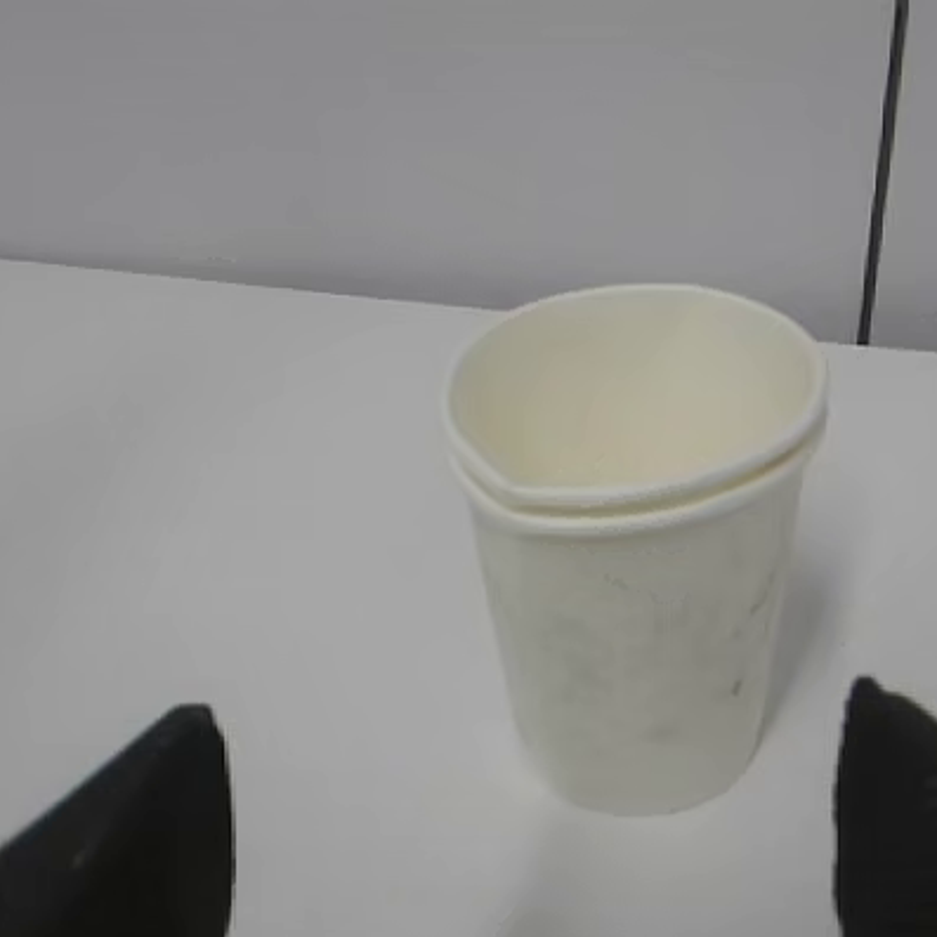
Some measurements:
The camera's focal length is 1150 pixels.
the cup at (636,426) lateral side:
Right
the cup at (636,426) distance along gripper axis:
12.9 centimetres
